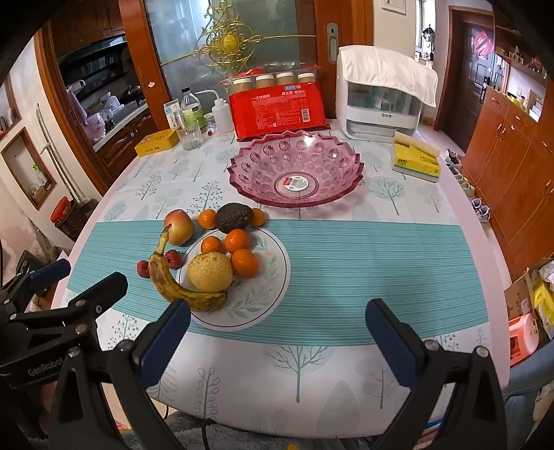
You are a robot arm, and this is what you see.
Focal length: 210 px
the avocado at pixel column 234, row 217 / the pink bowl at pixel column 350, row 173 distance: 9.7 in
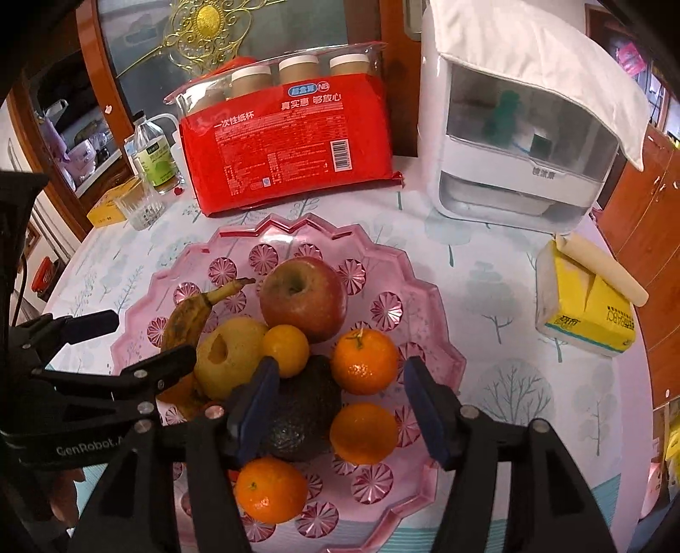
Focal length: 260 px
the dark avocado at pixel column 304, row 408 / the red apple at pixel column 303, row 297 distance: 2.8 in
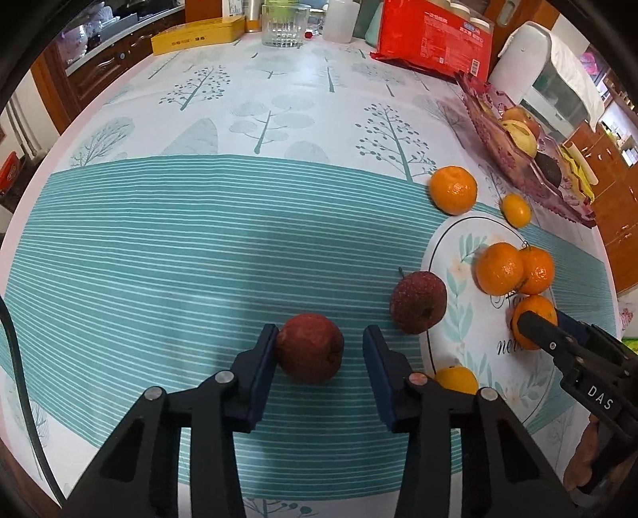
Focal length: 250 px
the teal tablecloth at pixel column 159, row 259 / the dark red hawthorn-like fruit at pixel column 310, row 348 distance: 4.3 in
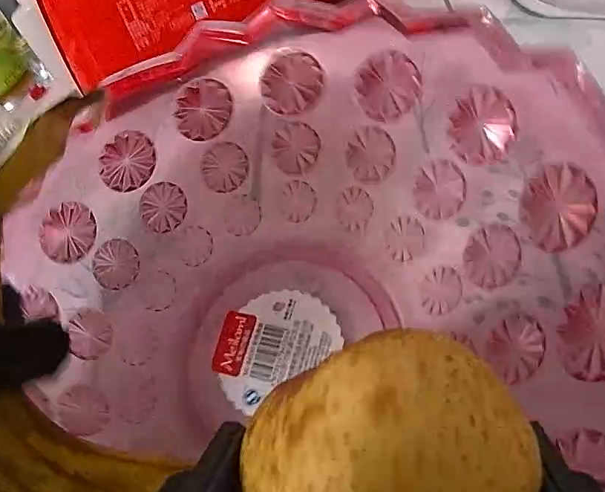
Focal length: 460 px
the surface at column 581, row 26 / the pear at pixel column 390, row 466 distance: 12.4 in
